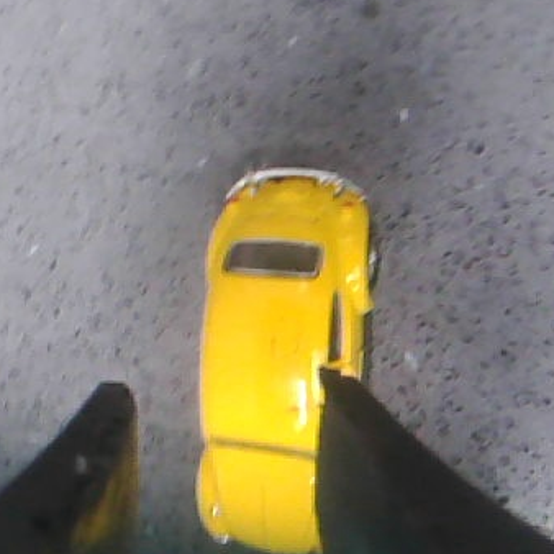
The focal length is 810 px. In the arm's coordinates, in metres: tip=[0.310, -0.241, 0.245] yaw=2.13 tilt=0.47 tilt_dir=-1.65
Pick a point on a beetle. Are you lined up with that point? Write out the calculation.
Beetle: pixel (276, 363)
Where the gripper would land: (353, 352)
Gap right in the picture ≈ -0.017 m
Gap up in the picture ≈ -0.003 m
Picture right, in the arm's axes = (cos(yaw), sin(yaw)) = (cos(2.13), sin(2.13)) = (-0.531, 0.848)
Picture up, in the arm's axes = (-sin(yaw), cos(yaw)) = (-0.848, -0.531)
Move = gap right * picture right + gap up * picture up = -0.017 * (-0.531, 0.848) + (-0.003) * (-0.848, -0.531) = (0.012, -0.013) m
Goal = tip + move = (0.310, -0.241) + (0.012, -0.013) = (0.322, -0.254) m
Distance to move = sqrt(0.012^2 + (-0.013)^2) = 0.018 m
Lined up (within 0.02 m)? 0.018 < 0.02, so yes
